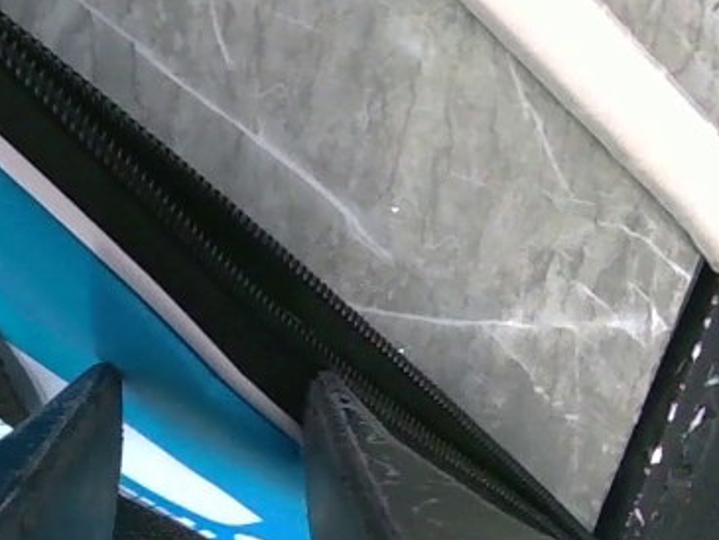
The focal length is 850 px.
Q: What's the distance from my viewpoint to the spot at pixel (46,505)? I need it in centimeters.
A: 8.8 centimeters.
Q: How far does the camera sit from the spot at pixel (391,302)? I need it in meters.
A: I'd say 0.273 meters.
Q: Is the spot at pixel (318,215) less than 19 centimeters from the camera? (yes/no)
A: No
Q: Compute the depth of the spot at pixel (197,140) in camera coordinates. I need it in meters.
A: About 0.247 meters.
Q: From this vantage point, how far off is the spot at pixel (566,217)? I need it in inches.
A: The spot at pixel (566,217) sits about 11.2 inches away.
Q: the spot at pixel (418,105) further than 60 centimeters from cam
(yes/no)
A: No
